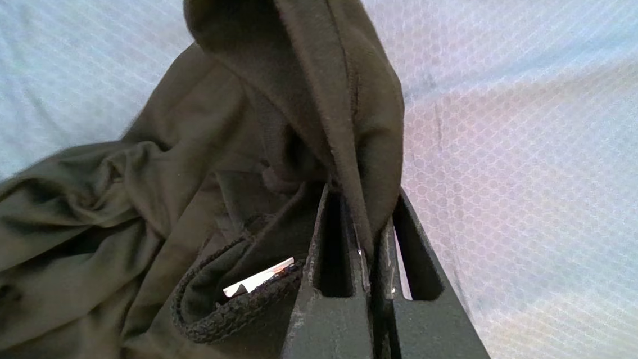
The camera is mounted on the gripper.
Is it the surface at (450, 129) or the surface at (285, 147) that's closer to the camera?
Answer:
the surface at (285, 147)
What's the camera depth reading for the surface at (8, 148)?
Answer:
approximately 20.8 cm
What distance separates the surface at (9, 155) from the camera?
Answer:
approximately 20.8 cm
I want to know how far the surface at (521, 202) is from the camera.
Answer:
approximately 19.8 cm
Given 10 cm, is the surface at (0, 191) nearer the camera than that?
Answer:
no
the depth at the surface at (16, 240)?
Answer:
approximately 18.2 cm
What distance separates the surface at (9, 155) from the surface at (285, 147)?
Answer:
approximately 16.8 cm
